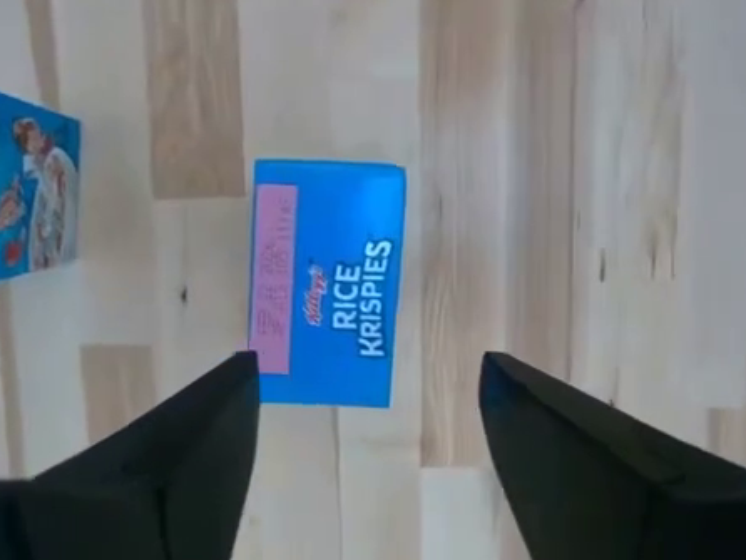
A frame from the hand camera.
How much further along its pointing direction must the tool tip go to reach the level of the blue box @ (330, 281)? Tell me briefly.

Close to 4.9 centimeters.

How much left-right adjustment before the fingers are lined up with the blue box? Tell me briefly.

0.9 centimeters left or so.

